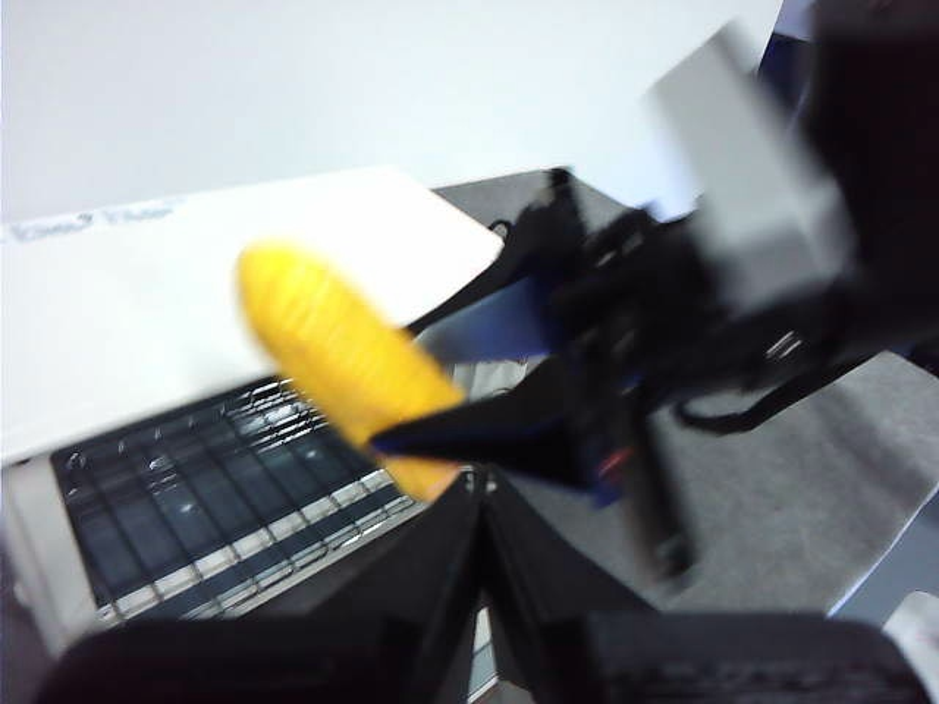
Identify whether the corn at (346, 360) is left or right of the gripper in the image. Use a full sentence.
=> To line up with the corn at (346, 360), the gripper must shift left.
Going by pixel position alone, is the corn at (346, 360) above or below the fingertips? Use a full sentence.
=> The corn at (346, 360) appears above the fingertips in the 2D image.
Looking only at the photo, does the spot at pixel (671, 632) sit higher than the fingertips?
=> No.
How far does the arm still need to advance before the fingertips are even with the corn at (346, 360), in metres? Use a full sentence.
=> Along the tool axis, the corn at (346, 360) sits beyond the tool tip by 0.108 metres.
